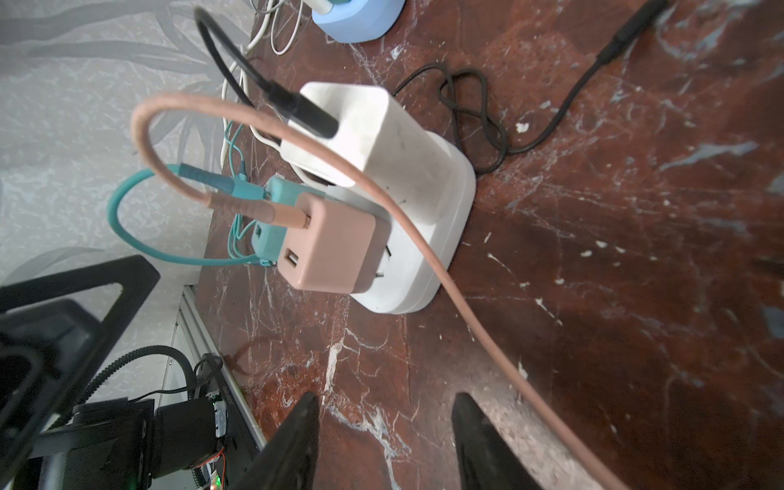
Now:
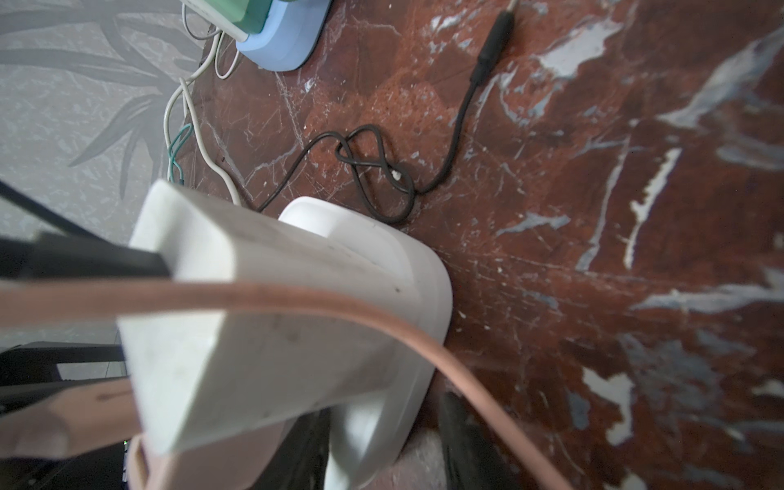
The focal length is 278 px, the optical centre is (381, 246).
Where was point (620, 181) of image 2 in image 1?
out of view
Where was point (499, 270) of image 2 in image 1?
[665, 202]
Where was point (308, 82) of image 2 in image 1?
[395, 49]
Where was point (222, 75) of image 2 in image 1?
[279, 50]
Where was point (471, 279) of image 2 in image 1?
[630, 215]
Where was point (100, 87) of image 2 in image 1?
[157, 76]
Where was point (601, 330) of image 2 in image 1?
out of view
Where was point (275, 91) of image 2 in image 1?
[351, 63]
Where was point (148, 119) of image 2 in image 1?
hidden
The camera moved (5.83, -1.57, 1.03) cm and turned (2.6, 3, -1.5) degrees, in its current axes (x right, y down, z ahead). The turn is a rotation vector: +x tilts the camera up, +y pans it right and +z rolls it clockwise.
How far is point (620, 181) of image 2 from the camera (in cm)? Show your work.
In image 1: out of view, so can't triangulate
Depth by eye ≈ 8.1 cm
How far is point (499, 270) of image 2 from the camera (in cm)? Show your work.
In image 1: (665, 202)
Lens distortion: small
Corrected for the turn = (665, 202) rotated by (-2.6, -3, 1.5) degrees = (636, 224)
Shift in x = 636 - 499 = 137 px
Pixels from centre = 636 - 381 = 255 px
Depth = (focal length * move right - pixels from centre * move ahead) / shift = (278 * 5.83 - 255 * 1.03) / 137 = (1620.74 - 262.65) / 137 = 1358.09 / 137 = 9.9 cm
